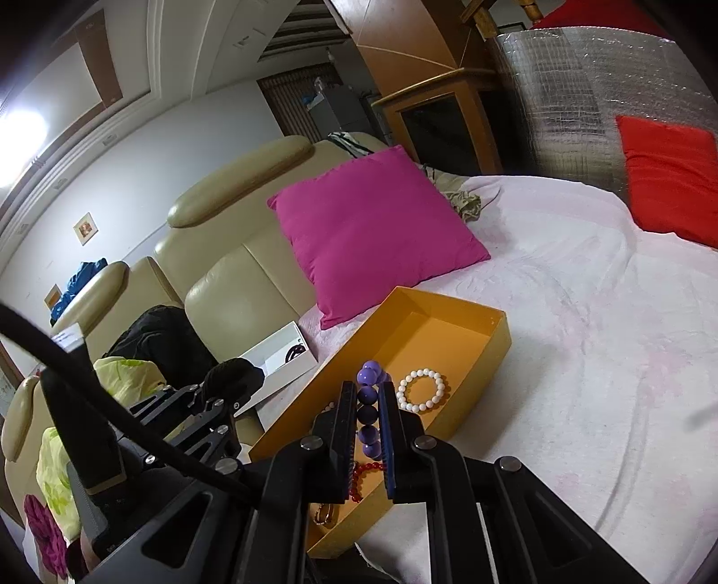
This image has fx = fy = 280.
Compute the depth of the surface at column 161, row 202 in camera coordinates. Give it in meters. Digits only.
2.84
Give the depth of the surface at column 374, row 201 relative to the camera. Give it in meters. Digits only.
0.54
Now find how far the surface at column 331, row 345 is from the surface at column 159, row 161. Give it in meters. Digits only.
4.14
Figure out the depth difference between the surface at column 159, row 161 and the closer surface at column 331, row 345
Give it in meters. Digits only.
2.08
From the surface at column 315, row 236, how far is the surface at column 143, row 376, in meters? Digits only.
0.46
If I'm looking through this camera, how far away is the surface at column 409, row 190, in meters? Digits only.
0.55
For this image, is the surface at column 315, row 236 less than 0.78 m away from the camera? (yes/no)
yes
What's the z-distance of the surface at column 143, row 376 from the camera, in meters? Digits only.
0.41
